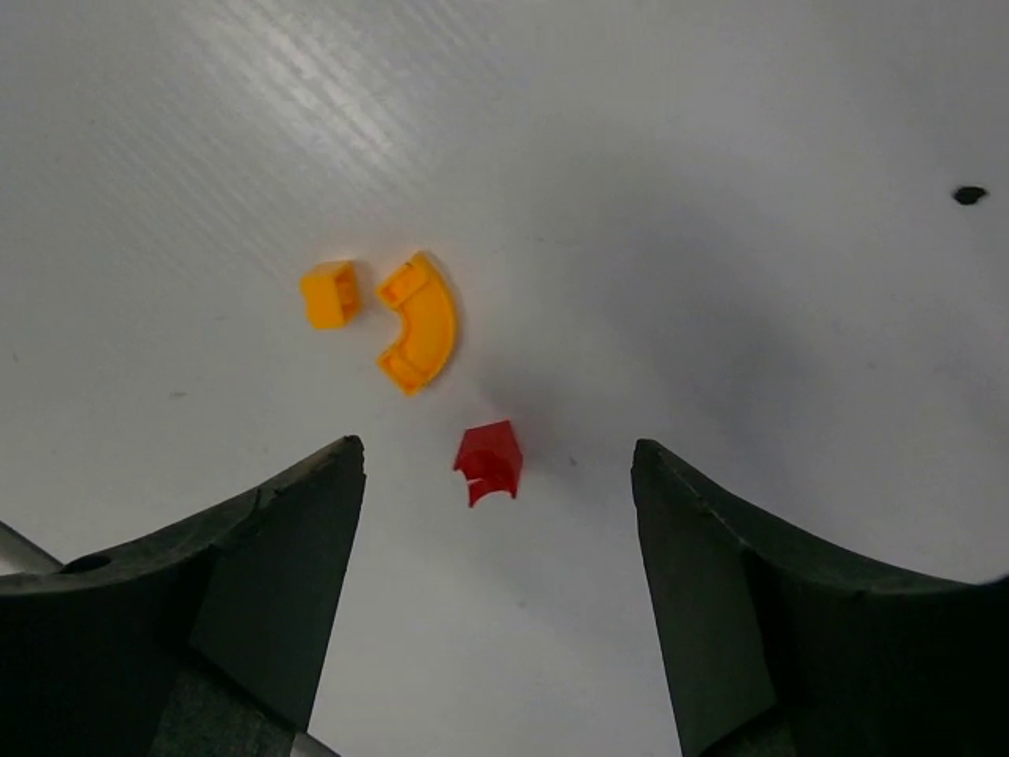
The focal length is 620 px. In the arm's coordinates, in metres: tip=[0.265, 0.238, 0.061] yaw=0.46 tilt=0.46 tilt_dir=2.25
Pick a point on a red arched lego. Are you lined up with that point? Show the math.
Red arched lego: at (489, 458)
Spot straight below the gripper: (518, 368)
Error right in the picture ~ -0.008 m
Error up in the picture ~ -0.024 m
Picture right, in the arm's axes = (cos(yaw), sin(yaw)) = (cos(0.46), sin(0.46)) = (0.896, 0.444)
Picture up, in the arm's axes = (-sin(yaw), cos(yaw)) = (-0.444, 0.896)
Move = error right * picture right + error up * picture up = -0.008 * (0.896, 0.444) + (-0.024) * (-0.444, 0.896) = (0.003, -0.025) m
Goal = tip + move = (0.265, 0.238) + (0.003, -0.025) = (0.268, 0.213) m
Length of the move = sqrt(0.003**2 + (-0.025)**2) = 0.025 m
Lined up (within 0.02 m)? 0.025 >= 0.02, so no
